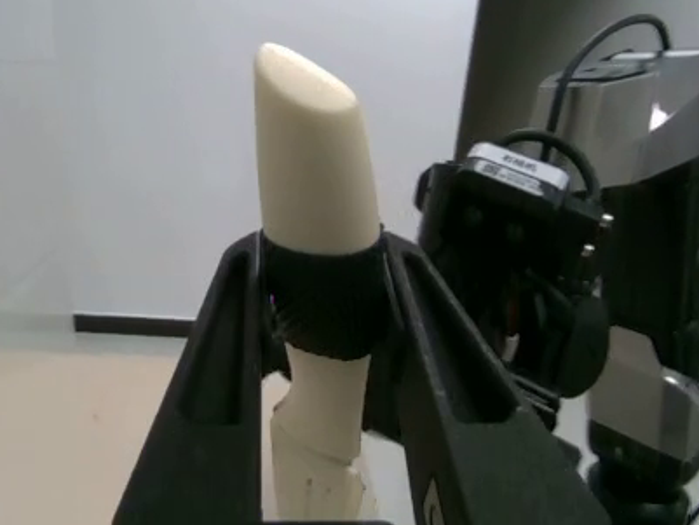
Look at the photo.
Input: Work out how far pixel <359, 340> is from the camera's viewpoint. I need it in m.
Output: 0.115 m.
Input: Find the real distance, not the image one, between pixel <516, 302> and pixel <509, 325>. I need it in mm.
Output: 11 mm.
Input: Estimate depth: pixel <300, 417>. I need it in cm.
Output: 13.5 cm.
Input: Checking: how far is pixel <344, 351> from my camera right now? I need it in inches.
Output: 4.6 in.
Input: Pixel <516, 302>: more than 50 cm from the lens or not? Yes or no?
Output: No.
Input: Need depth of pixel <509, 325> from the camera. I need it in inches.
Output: 10.6 in.
